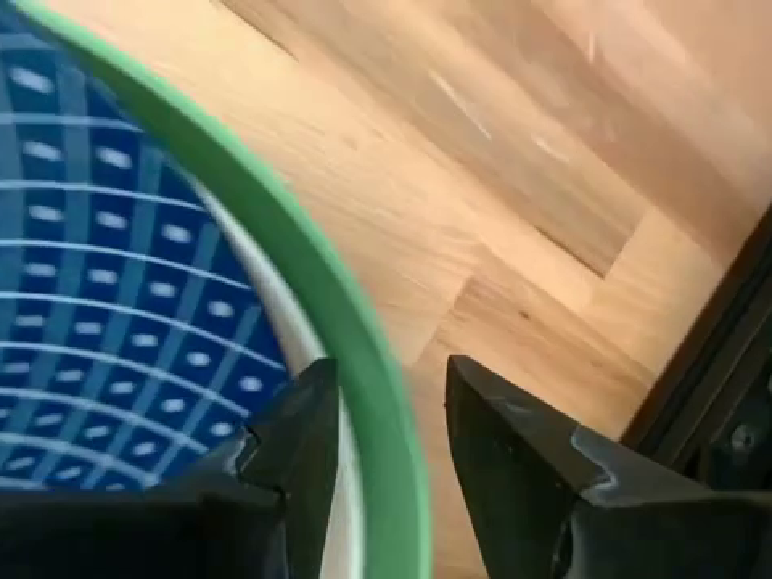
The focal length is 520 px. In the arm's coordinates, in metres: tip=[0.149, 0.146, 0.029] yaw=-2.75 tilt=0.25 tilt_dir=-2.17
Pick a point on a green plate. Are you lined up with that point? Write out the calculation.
Green plate: pixel (317, 306)
Where the gripper would land: (369, 338)
Gap right in the picture: about -0.013 m
Gap up in the picture: about 0.008 m
Picture right, in the arm's axes = (cos(yaw), sin(yaw)) = (cos(-2.75), sin(-2.75)) = (-0.924, -0.382)
Picture up, in the arm's axes = (-sin(yaw), cos(yaw)) = (0.382, -0.924)
Move = gap right * picture right + gap up * picture up = -0.013 * (-0.924, -0.382) + 0.008 * (0.382, -0.924) = (0.015, -0.002) m
Goal = tip + move = (0.149, 0.146) + (0.015, -0.002) = (0.164, 0.144) m
Length of the move = sqrt(0.015^2 + (-0.002)^2) = 0.015 m
Lined up (within 0.02 m)? 0.015 < 0.02, so yes
